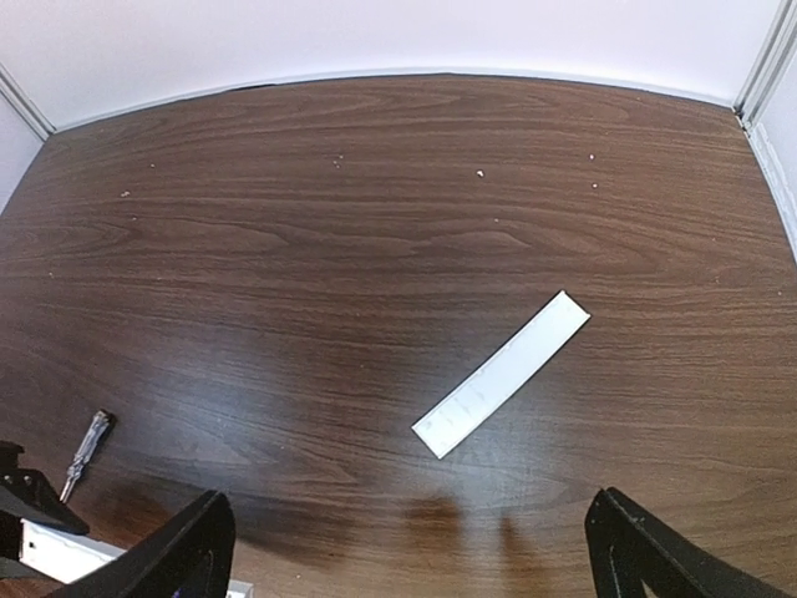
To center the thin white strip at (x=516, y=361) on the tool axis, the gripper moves 76mm right and 70mm down.
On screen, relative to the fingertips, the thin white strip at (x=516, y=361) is higher.
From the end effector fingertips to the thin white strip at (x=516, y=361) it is 210mm.
